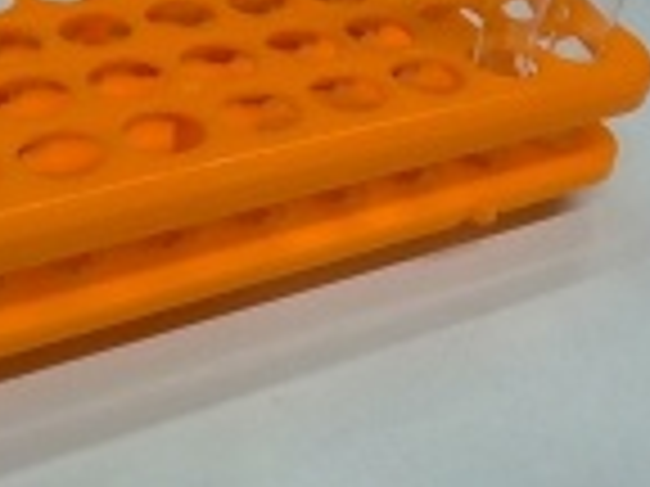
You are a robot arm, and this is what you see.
What's the z-distance of the point at (381, 169) from the camera?
22.3cm.
please estimate depth for the point at (282, 33)
24.5cm.
How far is the orange rack at (65, 105) from me, looking through this camera?
21.1cm.
What is the distance between the camera and the point at (638, 344)?
24.6cm.
How far does the orange rack at (65, 105) sit from the point at (638, 344)?
14.9cm.
Compared with the point at (593, 110), is the point at (164, 408) farther from the camera?
No.
